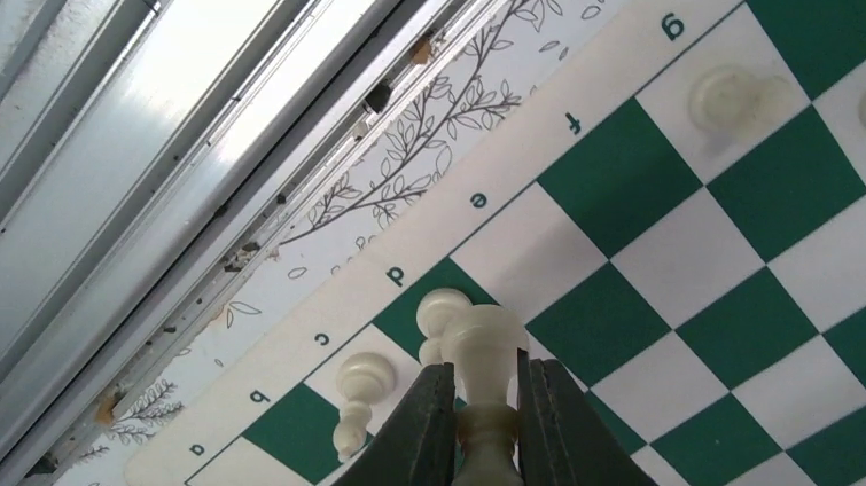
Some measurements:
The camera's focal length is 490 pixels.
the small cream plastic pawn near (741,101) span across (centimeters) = 1.8
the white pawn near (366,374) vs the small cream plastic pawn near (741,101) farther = white pawn
